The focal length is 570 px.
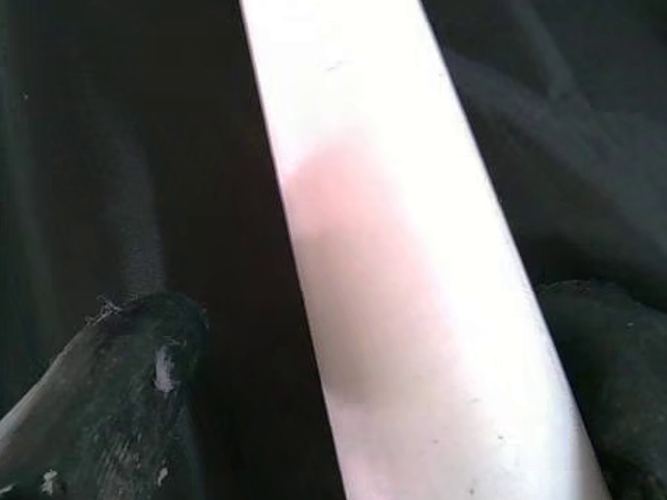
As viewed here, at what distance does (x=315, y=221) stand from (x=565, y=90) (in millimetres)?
67

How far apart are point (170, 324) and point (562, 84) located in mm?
97

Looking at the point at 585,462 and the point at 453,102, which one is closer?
the point at 585,462

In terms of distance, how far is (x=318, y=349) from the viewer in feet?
0.313

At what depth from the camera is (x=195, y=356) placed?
3.57 inches

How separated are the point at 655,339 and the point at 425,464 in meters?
0.034

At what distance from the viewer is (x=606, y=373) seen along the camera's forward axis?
72mm

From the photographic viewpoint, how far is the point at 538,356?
0.254 ft

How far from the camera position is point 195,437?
0.108m

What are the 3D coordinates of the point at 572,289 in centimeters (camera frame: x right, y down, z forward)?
(3.6, 0.6, 8.5)

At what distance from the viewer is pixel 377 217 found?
90 millimetres

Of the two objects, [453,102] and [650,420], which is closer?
[650,420]

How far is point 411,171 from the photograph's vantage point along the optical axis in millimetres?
91

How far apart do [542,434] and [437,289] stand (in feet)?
0.078

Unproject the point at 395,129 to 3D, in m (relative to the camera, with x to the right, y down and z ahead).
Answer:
(0.010, -0.020, 0.095)

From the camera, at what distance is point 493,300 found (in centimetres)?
8.2

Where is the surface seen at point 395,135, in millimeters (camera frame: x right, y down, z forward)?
(10, -19, 94)

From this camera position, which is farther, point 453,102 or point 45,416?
point 453,102

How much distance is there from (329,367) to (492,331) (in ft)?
0.089

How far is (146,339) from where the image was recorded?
0.076 meters

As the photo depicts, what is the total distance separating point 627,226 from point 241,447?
82mm
